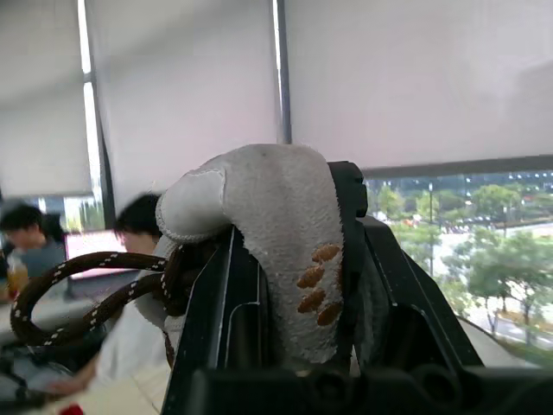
**I'm trying to figure out if the spot at (289, 211) or the spot at (498, 236) is closer to the camera. Which?
A) the spot at (289, 211)
B) the spot at (498, 236)**
A) the spot at (289, 211)

**How far does the spot at (295, 54) lie from the point of view of this shot?
A) 1076 millimeters
B) 1964 millimeters**
A) 1076 millimeters

**Which one is closer to the lens, the spot at (283, 239) or the spot at (474, 111), in this image?
A) the spot at (283, 239)
B) the spot at (474, 111)**
A) the spot at (283, 239)

**The spot at (339, 222) — depth?
A) 71 millimeters
B) 31 millimeters
C) 47 millimeters**
A) 71 millimeters

**what depth is the spot at (336, 215) at
A) 151 millimeters
B) 33 millimeters
C) 16 millimeters
D) 71 millimeters**
D) 71 millimeters

**Using depth, how far is the spot at (498, 236) from the spot at (289, 211)?
A) 2242 millimeters
B) 935 millimeters
C) 1448 millimeters
D) 3471 millimeters**
B) 935 millimeters

**Estimate the true distance between the spot at (295, 54) and the spot at (474, 111).
A) 156 millimeters
B) 239 millimeters
C) 559 millimeters
D) 365 millimeters**
C) 559 millimeters

